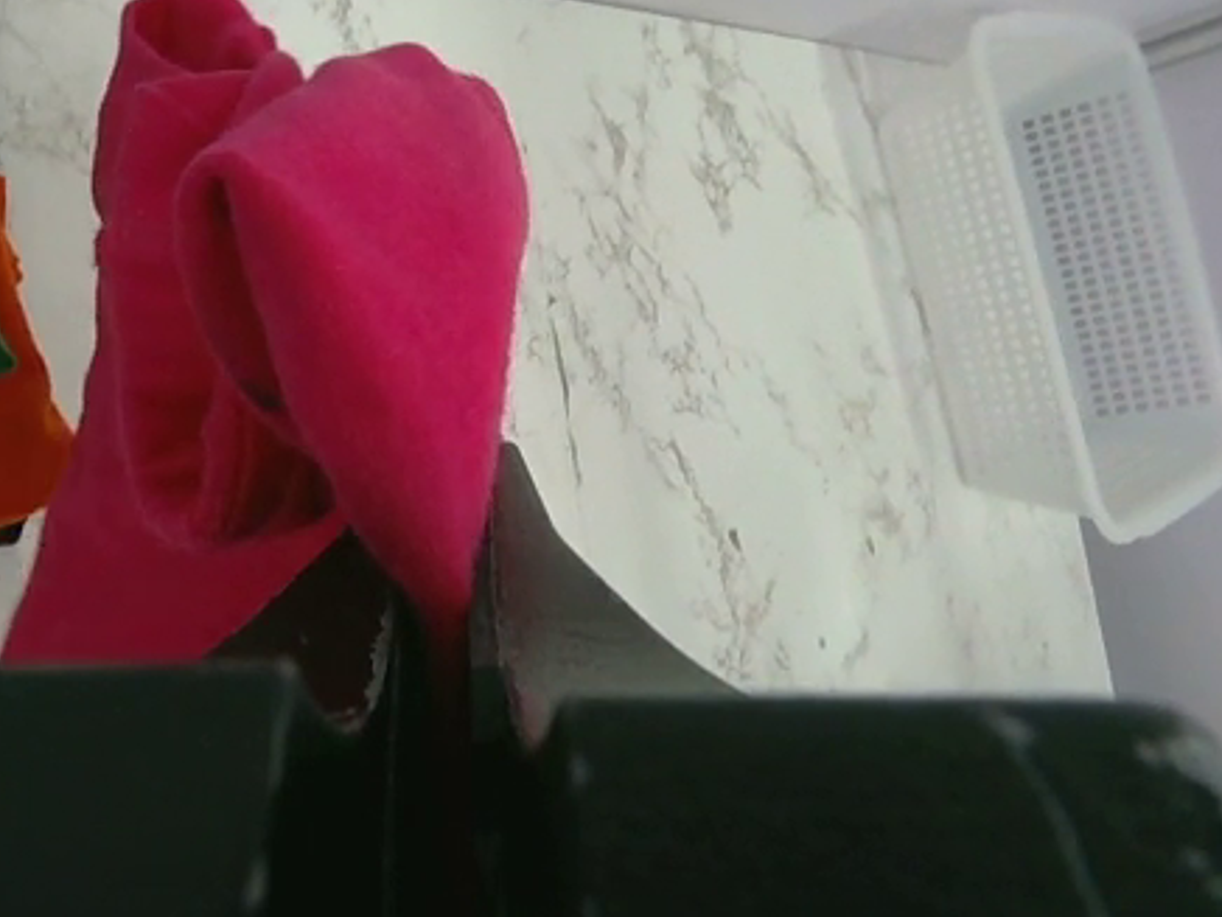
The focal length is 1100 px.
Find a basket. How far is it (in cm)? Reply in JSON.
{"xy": [1060, 424], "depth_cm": 69.5}
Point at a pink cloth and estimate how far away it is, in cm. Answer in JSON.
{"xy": [309, 234], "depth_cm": 10.9}
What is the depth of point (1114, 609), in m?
0.877
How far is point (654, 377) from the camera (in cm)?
61.5
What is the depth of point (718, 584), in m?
0.616
